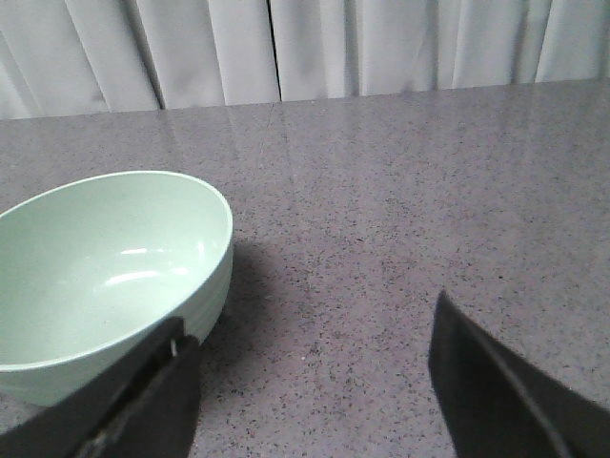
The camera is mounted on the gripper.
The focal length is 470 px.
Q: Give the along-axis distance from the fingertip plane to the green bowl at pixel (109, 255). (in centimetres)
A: 27.4
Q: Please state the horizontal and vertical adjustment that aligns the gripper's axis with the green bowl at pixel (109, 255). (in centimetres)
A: left 17.3; down 10.3
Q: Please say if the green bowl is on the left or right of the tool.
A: left
